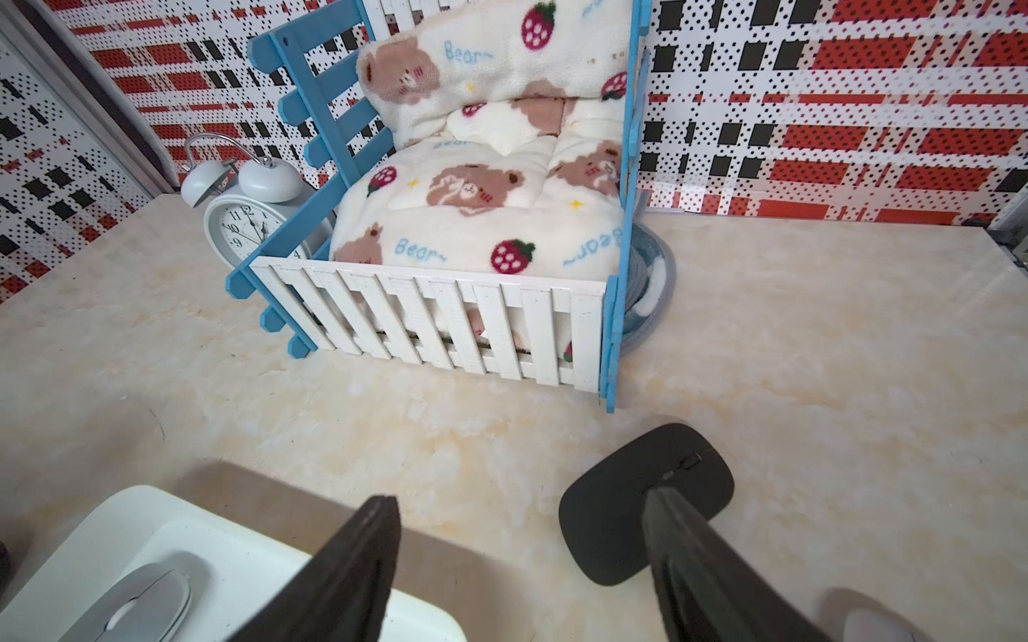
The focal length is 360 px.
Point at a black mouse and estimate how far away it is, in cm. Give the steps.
Pixel: (669, 458)
Edge pixels: (570, 553), (712, 447)
Span in the image = sqrt((712 - 570)^2 + (553 - 447)^2) = 177 px
True span ≈ 11.3 cm
Distance = focal length * true span / span in the image = 360 * 11.3 / 177 = 23.0 cm
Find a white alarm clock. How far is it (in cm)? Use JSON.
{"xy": [262, 197], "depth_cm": 32.2}
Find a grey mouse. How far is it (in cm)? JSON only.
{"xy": [141, 609], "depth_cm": 21.4}
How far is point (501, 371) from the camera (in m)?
0.293
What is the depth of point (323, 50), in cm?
45.5
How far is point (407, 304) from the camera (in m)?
0.262
